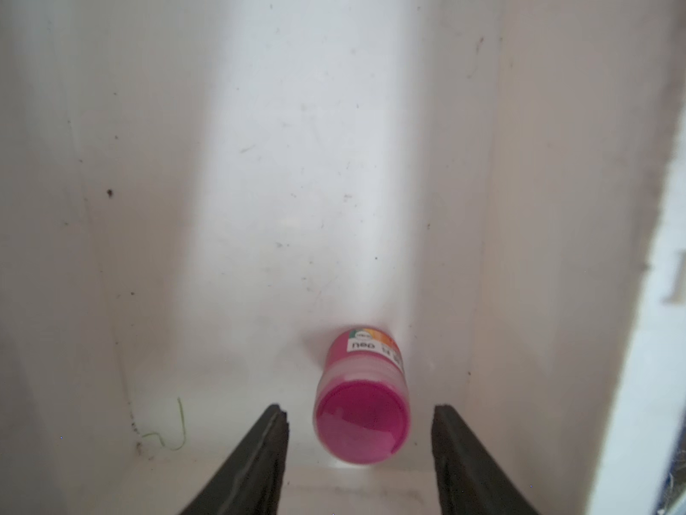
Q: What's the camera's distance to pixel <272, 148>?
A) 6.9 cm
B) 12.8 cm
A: B
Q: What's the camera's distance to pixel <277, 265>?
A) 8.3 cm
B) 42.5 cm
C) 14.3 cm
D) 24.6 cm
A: C
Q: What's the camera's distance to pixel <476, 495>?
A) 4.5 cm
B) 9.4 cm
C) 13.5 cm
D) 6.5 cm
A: D
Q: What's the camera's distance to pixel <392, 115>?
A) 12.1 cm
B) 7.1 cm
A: A
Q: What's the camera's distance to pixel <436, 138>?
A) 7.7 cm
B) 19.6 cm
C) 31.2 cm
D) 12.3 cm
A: D
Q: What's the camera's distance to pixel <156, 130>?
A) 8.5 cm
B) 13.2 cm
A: B
